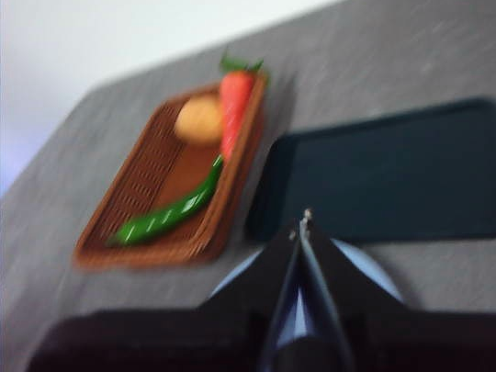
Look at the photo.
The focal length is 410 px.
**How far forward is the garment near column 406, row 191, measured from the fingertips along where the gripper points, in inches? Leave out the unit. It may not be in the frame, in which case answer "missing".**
missing

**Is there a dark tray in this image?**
Yep.

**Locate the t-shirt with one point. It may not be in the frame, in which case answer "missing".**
missing

